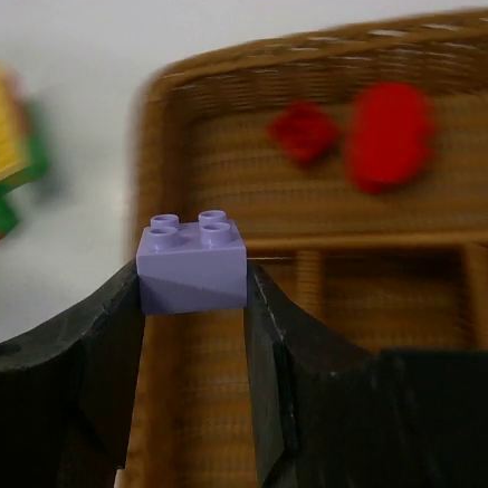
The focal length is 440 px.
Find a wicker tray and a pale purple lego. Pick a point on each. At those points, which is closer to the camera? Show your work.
Wicker tray: at (443, 261), depth ≈ 26.5 cm
Pale purple lego: at (191, 264), depth ≈ 12.4 cm
Compare the depths: 12.4 < 26.5
Answer: pale purple lego
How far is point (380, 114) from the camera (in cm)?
26.5
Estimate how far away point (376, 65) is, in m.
0.27
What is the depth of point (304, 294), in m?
0.26
